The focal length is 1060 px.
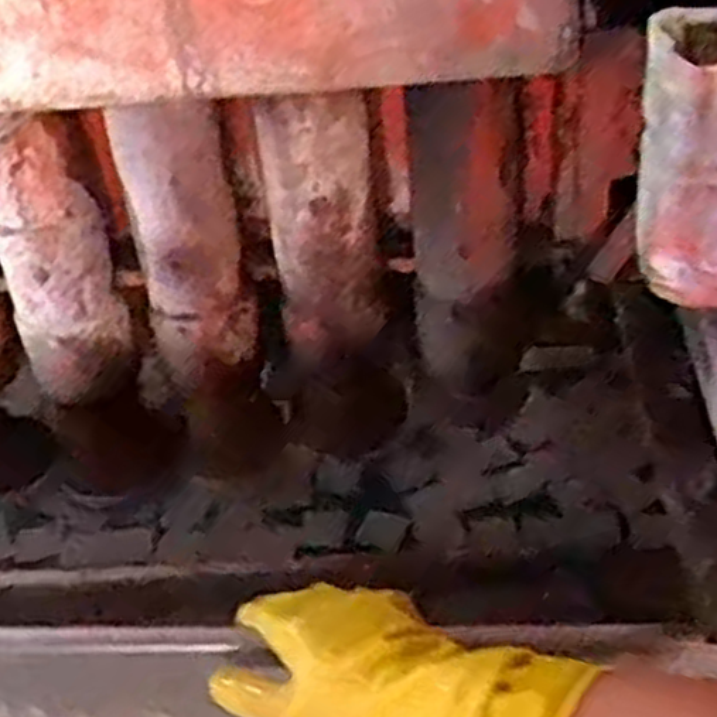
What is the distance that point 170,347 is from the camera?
978mm

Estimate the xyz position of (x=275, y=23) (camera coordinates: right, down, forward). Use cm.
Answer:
(-6.0, -24.1, 76.2)

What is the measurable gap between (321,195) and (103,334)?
25.7 cm

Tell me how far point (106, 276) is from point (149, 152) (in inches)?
5.82

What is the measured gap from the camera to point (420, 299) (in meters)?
0.941

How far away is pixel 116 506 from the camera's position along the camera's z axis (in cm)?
105.6

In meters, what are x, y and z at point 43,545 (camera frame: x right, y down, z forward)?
(-0.311, 0.184, 1.067)

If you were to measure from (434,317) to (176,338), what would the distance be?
0.232 metres

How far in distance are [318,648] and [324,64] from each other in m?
0.418

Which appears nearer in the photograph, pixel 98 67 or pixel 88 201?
pixel 98 67

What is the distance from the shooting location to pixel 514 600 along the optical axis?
93.8 cm

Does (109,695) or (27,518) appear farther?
(27,518)

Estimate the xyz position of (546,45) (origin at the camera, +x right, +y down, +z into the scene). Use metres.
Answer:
(0.137, -0.229, 0.769)

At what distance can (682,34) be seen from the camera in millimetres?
512

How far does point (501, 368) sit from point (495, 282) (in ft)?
0.357

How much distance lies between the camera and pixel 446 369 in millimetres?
998

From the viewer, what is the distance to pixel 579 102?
2.664 feet

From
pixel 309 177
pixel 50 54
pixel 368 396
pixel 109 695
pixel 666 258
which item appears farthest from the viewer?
pixel 368 396

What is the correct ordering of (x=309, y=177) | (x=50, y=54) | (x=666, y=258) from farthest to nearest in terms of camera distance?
(x=309, y=177) > (x=50, y=54) > (x=666, y=258)

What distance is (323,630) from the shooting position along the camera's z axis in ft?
2.027

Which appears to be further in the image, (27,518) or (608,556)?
(27,518)

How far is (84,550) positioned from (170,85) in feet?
1.607

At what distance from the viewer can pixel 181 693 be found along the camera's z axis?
69.4 centimetres
